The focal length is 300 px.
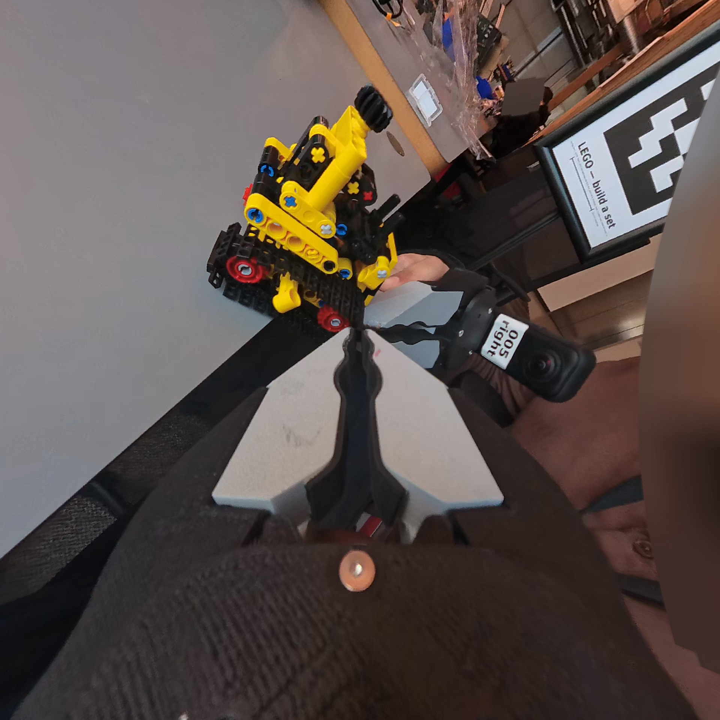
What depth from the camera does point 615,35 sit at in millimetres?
4931

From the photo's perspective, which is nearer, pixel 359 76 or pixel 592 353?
pixel 592 353

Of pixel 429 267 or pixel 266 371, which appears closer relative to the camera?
pixel 266 371

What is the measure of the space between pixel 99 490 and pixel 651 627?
2.528 feet

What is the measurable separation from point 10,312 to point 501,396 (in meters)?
0.457

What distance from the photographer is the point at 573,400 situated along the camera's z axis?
1.082 feet

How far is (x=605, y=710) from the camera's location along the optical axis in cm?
3.7

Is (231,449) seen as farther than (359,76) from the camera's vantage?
No

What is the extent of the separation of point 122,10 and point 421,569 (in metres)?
0.257

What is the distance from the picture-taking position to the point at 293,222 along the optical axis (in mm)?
104

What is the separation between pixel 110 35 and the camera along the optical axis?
0.135m

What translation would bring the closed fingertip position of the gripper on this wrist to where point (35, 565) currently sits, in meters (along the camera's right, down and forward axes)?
(-0.553, 0.366, 0.364)

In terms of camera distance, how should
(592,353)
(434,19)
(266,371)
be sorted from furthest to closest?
(434,19), (592,353), (266,371)

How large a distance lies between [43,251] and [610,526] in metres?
0.348

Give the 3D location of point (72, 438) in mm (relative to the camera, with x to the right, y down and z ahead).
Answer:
(-74, 20, 78)

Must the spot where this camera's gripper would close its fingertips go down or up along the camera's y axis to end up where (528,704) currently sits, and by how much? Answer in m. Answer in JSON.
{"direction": "down", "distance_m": 0.058}

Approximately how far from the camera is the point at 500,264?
786mm

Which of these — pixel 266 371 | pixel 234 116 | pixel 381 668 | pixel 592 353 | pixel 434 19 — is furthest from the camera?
pixel 434 19

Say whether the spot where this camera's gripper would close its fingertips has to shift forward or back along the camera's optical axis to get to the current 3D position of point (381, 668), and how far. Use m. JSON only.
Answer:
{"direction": "back", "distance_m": 0.112}

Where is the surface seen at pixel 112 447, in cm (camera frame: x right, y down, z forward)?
(-6.8, 2.4, 8.3)

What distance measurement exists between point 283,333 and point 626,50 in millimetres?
8211

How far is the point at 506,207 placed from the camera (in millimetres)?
1074

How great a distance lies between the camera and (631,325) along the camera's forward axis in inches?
184.32

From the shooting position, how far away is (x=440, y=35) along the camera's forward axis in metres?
0.663

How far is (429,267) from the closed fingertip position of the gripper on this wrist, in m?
0.099

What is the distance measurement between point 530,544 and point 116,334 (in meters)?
0.122

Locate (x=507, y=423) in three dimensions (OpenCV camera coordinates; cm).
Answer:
(20.3, 8.8, 41.5)
